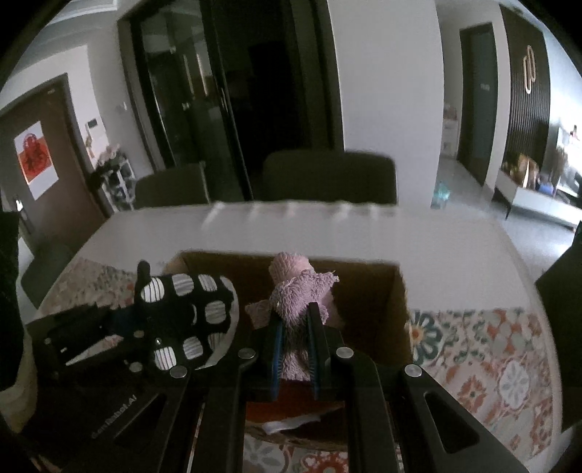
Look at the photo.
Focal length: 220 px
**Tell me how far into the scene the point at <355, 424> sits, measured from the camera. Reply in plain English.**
The z-distance from the camera to the point at <355, 424> is 1.8 inches.

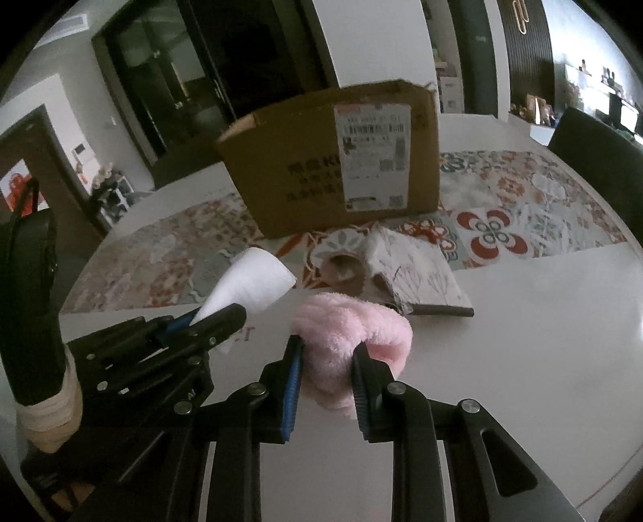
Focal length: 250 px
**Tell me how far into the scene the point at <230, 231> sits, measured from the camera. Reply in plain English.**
The z-distance from the camera to the point at <230, 231> is 14.9 inches.

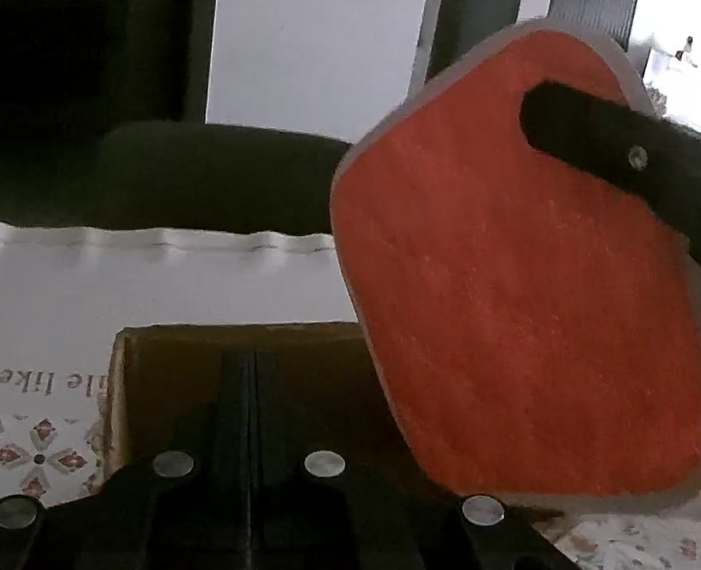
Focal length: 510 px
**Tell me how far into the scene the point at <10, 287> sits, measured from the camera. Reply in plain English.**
The z-distance from the camera to the point at <10, 287> is 17.6 inches.

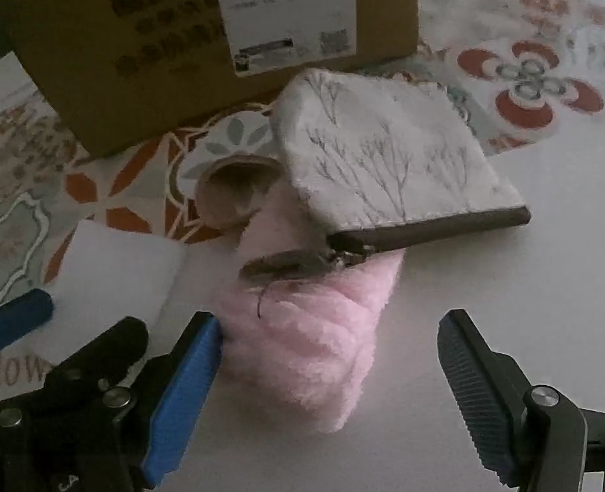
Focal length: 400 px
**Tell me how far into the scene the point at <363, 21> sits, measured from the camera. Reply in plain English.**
The z-distance from the camera to the point at <363, 21> is 8.0 inches.

